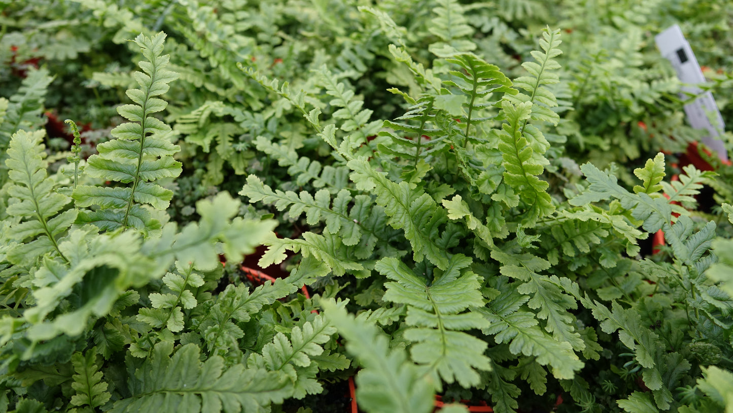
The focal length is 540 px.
Operator: Quick one: depth of the white plant tag at [693, 77]?
Robot: The range from the camera to the white plant tag at [693, 77] is 14.7 in.
